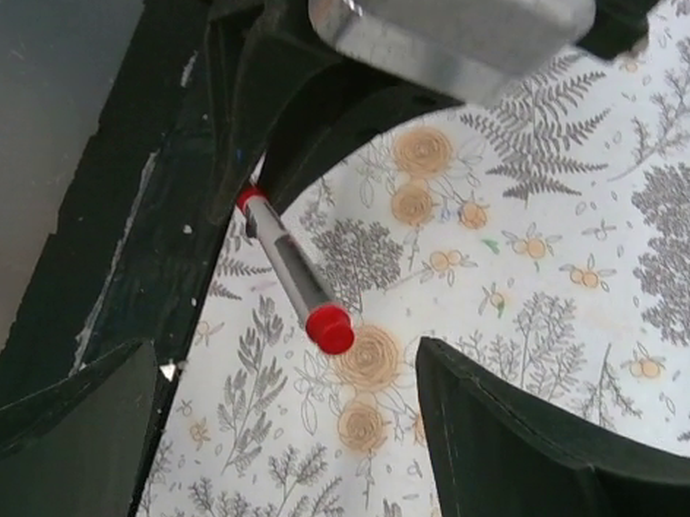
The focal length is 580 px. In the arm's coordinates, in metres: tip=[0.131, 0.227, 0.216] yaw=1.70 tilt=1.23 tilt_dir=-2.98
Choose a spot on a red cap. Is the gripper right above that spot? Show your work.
Red cap: at (329, 330)
Going straight down, the gripper lands at: (318, 432)
Offset right in the picture ≈ 0.012 m
Offset up in the picture ≈ 0.000 m
Picture right, in the arm's axes = (cos(yaw), sin(yaw)) = (cos(1.70), sin(1.70)) = (-0.129, 0.992)
Picture up, in the arm's axes = (-sin(yaw), cos(yaw)) = (-0.992, -0.129)
Move = offset right × picture right + offset up × picture up = 0.012 × (-0.129, 0.992) + 0.000 × (-0.992, -0.129) = (-0.002, 0.012) m
Goal = tip + move = (0.131, 0.227) + (-0.002, 0.012) = (0.129, 0.239) m
Length of the move = √((-0.002)² + 0.012²) = 0.012 m
Lined up (within 0.02 m)? 0.012 < 0.02, so yes
